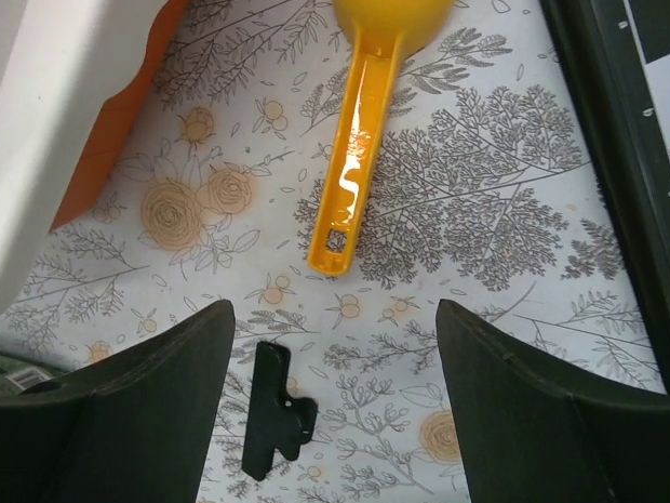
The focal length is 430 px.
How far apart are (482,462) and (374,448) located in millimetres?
191

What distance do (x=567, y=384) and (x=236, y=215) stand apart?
8.06 inches

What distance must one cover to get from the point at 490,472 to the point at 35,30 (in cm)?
16.8

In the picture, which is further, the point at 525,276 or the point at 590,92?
the point at 525,276

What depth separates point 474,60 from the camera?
0.21m

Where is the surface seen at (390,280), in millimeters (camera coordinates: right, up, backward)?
(32, -17, -244)

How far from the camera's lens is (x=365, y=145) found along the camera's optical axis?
212mm

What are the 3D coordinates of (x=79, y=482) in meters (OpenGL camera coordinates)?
(-0.039, -0.036, -0.065)

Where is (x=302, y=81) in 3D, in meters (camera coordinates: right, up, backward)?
(-0.017, 0.089, -0.224)

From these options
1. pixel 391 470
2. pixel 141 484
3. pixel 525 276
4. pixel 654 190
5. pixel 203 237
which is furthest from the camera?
pixel 391 470

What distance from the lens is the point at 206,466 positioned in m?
0.30

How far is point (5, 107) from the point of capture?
128mm

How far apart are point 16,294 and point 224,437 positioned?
174 millimetres

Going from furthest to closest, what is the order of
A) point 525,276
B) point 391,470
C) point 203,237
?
point 391,470, point 203,237, point 525,276

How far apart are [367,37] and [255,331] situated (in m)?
0.18

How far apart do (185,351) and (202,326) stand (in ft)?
0.04

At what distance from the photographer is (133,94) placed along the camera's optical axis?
22.1 centimetres

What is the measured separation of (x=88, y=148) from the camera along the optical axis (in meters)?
0.21

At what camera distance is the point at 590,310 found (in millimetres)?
230

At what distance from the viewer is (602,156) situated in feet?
0.67

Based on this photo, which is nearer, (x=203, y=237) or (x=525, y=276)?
(x=525, y=276)

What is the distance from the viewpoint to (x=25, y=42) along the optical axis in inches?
4.81

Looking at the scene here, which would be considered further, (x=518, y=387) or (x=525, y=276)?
(x=525, y=276)
